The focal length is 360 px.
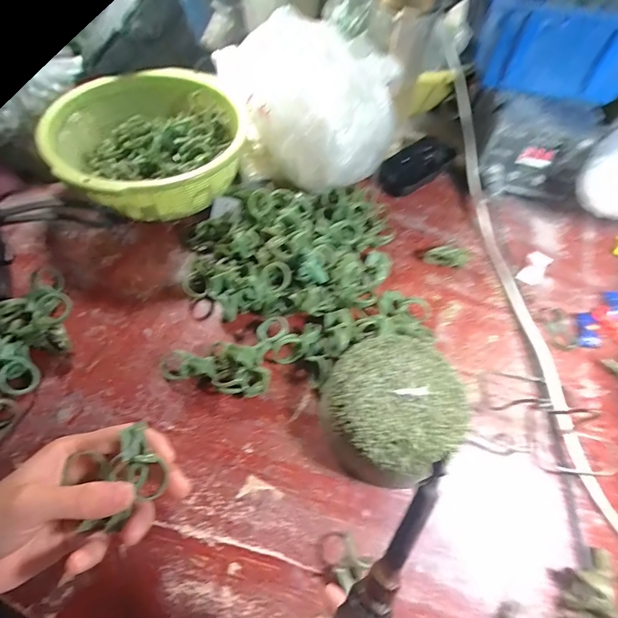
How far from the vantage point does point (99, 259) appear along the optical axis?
36.6 cm

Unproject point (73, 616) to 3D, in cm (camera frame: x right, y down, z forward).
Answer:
(-14.4, 18.8, 22.3)

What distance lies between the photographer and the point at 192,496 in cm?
26.1

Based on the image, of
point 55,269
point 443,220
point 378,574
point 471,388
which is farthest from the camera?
point 443,220

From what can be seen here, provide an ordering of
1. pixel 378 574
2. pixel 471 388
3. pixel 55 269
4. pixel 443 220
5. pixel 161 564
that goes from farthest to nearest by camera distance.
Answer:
pixel 443 220 → pixel 55 269 → pixel 471 388 → pixel 161 564 → pixel 378 574

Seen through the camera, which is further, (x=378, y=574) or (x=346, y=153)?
(x=346, y=153)

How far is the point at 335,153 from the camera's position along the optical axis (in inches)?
14.02

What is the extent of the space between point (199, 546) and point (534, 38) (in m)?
0.551

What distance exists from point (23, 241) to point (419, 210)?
1.421 feet

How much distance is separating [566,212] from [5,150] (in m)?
0.653

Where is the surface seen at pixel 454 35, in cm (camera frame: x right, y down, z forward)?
(18.3, -34.3, 45.7)

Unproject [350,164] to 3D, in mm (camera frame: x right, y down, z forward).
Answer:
(43, -150, 377)

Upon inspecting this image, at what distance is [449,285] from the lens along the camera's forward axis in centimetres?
37.7

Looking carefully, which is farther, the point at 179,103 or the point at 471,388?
the point at 179,103

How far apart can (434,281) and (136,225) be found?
0.320 m

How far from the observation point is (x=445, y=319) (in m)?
0.353

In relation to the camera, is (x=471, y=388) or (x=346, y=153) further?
(x=346, y=153)

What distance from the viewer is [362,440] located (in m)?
0.247

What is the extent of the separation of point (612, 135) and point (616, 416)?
0.900 ft

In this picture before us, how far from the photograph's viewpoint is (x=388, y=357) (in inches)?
11.08

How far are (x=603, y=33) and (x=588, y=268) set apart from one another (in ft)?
0.772

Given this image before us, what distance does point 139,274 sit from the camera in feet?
1.194

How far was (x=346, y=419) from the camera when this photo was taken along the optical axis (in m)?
0.254
